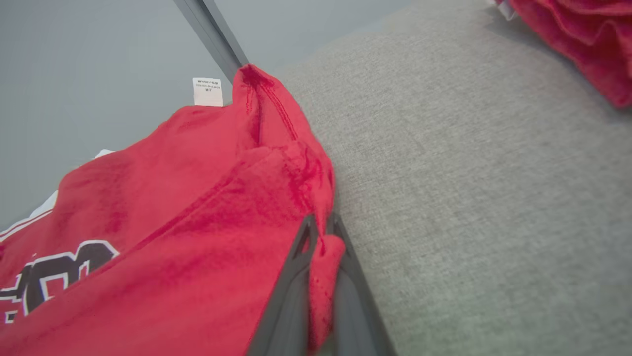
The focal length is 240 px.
the surface at x=477, y=190 distance from viewpoint: 10 centimetres
measured depth of the surface at x=550, y=50: 13 centimetres
depth reading for the surface at x=169, y=78: 54 centimetres
viewer distance to the surface at x=354, y=184: 12 centimetres
viewer distance to the surface at x=77, y=128: 59 centimetres
the surface at x=169, y=78 to the surface at x=369, y=57 straight line: 53 centimetres
the surface at x=503, y=285 distance to camera: 8 centimetres
